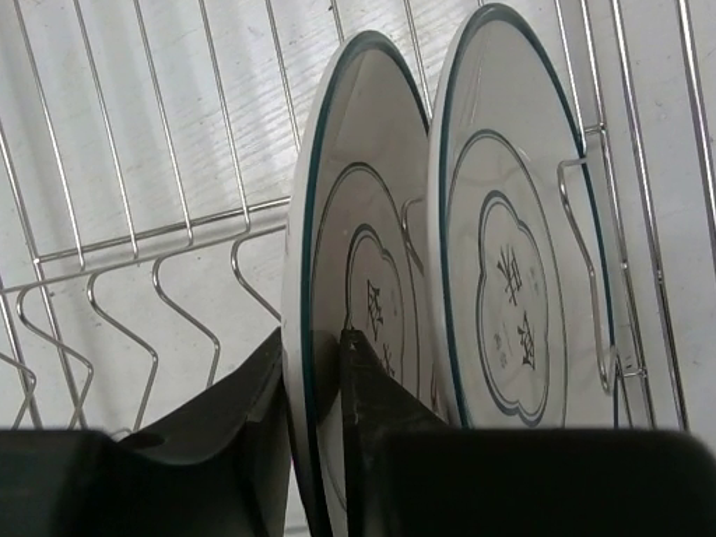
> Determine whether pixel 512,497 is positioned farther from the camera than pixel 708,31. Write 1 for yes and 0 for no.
0
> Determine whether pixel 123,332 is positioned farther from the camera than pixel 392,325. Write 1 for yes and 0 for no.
1
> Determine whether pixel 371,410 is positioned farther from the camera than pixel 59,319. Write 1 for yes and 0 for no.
0
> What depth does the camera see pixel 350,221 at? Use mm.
165 millimeters from the camera.
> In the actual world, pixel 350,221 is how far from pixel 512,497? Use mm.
About 137 millimeters, straight-line.
